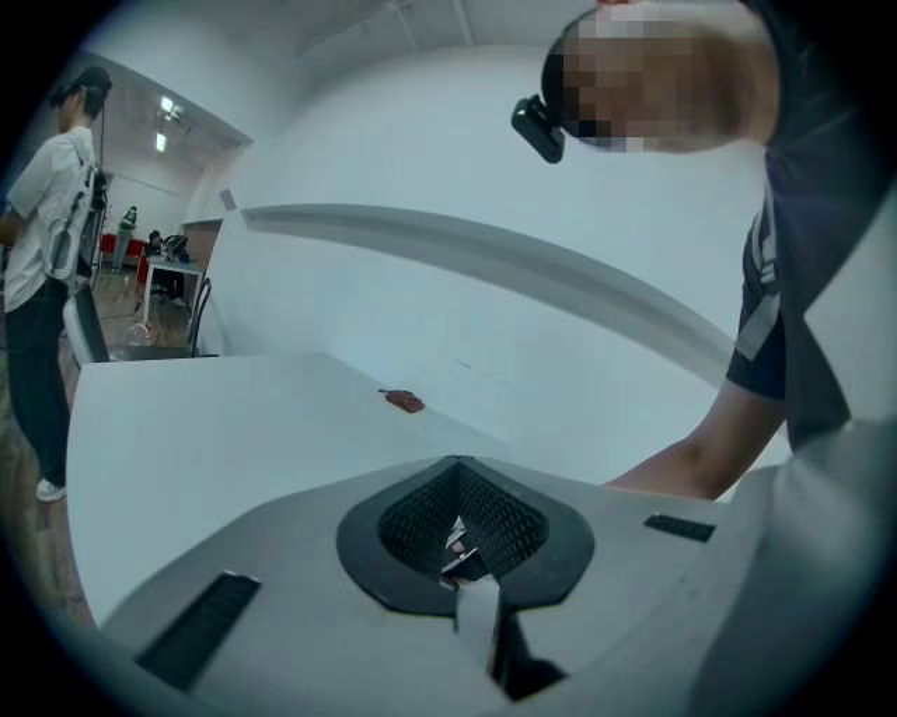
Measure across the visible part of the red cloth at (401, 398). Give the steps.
Actual size ≈ 17.8 cm
Endpoints: (385, 389), (422, 409)
Apparent size = √((422 - 385)² + (409 - 389)²) = 42 px
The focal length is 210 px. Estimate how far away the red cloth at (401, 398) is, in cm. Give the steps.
Depth = focal length × actual size / apparent size = 210 × 17.8 / 42 = 89.0 cm
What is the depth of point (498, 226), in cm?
60.6
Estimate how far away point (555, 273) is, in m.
0.631
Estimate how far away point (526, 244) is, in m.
0.587
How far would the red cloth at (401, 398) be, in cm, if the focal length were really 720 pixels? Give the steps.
Depth = focal length × actual size / apparent size = 720 × 17.8 / 42 = 305.1 cm
